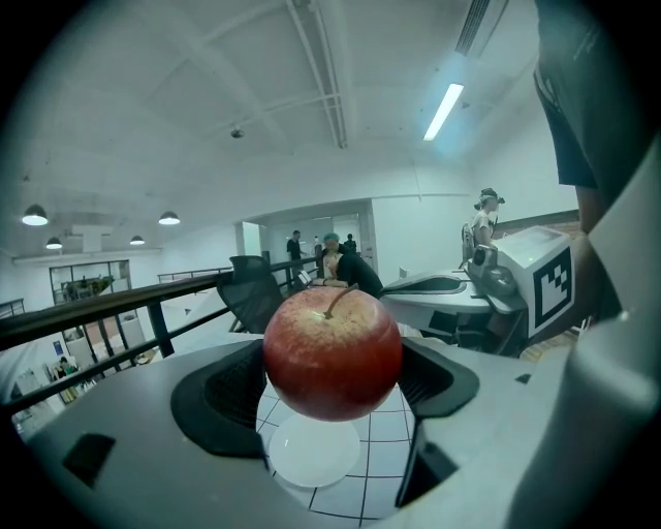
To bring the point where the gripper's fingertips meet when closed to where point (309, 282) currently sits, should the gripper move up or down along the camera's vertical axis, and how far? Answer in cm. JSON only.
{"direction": "down", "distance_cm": 15.6}

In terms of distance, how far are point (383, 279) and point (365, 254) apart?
1.541m

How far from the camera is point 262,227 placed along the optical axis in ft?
15.615

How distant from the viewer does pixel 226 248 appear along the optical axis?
3504 mm

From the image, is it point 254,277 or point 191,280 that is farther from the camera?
point 254,277

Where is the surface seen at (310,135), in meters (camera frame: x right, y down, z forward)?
(-0.429, -2.514, 2.564)

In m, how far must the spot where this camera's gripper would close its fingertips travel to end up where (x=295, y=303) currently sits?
0.055

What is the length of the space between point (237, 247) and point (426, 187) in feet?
14.907

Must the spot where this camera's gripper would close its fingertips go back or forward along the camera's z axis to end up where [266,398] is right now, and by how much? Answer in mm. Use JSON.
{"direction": "forward", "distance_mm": 174}

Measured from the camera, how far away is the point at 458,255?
2.782 m

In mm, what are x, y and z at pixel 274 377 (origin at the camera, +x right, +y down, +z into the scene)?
(-28, 55, 62)

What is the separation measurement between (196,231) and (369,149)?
15.638 feet

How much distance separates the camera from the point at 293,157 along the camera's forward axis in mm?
2896

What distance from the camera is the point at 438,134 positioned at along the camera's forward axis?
2.219m

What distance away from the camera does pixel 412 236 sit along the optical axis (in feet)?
9.451

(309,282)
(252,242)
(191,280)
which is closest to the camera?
(191,280)

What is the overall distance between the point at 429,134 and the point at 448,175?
1.301m

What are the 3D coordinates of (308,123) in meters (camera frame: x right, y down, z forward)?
(-0.425, -2.500, 2.224)

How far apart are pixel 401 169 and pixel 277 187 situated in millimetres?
2578

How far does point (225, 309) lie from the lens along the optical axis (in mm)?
820

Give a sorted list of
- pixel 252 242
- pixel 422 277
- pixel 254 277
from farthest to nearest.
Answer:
pixel 252 242 → pixel 254 277 → pixel 422 277

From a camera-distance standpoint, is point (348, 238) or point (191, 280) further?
point (348, 238)

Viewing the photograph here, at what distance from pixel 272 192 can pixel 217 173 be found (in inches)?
66.94

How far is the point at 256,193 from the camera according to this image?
3101mm

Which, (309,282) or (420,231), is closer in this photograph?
(309,282)

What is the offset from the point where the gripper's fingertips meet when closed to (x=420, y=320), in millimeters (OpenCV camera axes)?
(73, -1, 16)

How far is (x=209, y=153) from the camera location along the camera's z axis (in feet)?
7.542
